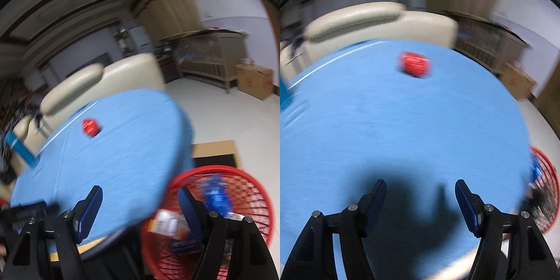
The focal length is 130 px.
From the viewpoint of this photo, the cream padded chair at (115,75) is 0.79 m away.
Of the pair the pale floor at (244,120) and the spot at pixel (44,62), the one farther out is the spot at pixel (44,62).
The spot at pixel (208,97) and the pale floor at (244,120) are 0.65 m apart.
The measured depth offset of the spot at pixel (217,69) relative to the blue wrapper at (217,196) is 1.21 m.
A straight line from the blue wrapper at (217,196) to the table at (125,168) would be 0.19 m long.
